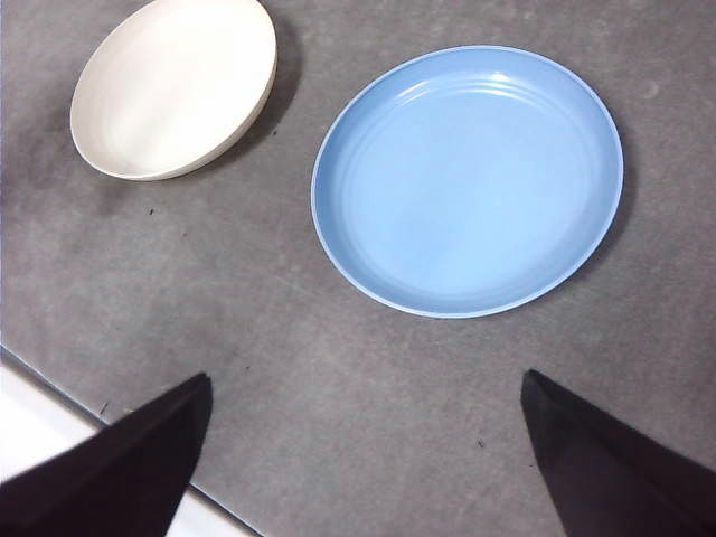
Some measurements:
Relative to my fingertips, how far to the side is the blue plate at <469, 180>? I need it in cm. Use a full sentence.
Relative to the jaws, the side-to-side position of the blue plate at <469, 180> is 7.0 centimeters right.
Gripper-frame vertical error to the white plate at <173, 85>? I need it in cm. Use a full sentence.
The gripper's vertical error to the white plate at <173, 85>, expressed in its own frame, is 5.9 centimeters up.
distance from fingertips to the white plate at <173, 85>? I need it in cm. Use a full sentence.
Measured from the fingertips, the white plate at <173, 85> is 42.7 centimeters away.
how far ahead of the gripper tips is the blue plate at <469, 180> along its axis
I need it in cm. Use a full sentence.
The forward offset of the blue plate at <469, 180> from the gripper's fingertips along the approach axis is 24.3 centimeters.
